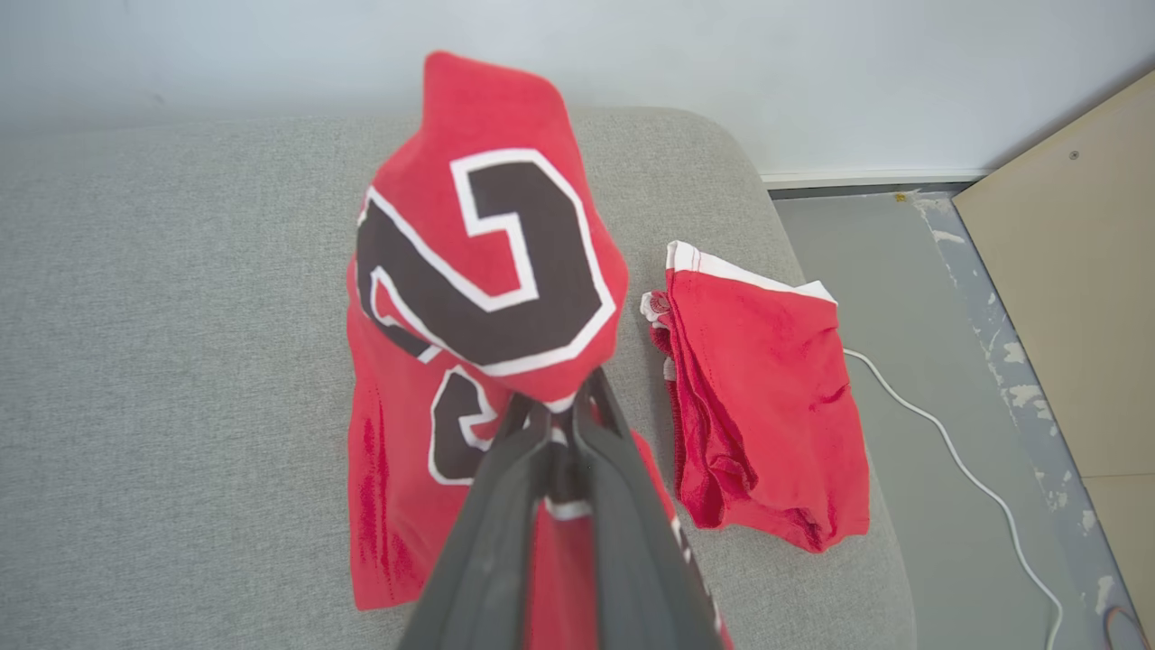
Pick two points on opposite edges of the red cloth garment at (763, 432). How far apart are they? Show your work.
Actual span: about 16.9 cm
Edges: (732, 265), (783, 538)
Span in the image = sqrt((783 - 732)^2 + (538 - 265)^2) = 278 px
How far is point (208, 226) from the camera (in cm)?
26.3
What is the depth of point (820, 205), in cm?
85.1
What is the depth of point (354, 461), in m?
0.234
